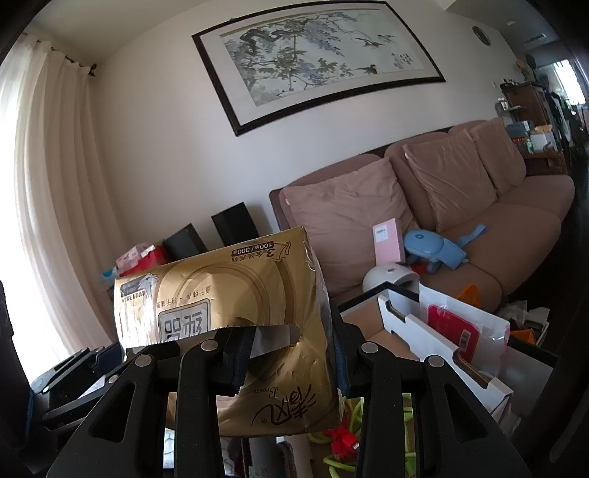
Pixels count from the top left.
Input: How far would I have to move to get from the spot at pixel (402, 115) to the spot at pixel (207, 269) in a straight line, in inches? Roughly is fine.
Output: Approx. 61 in.
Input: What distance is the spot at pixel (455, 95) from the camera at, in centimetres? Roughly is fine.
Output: Approx. 112 cm.
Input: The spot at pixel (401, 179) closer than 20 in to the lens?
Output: No.
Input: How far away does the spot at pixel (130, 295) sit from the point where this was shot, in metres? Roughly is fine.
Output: Approx. 0.11 m.
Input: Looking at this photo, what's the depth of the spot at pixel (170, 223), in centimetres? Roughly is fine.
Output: Approx. 120 cm.
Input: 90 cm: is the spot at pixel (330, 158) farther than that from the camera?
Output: Yes.
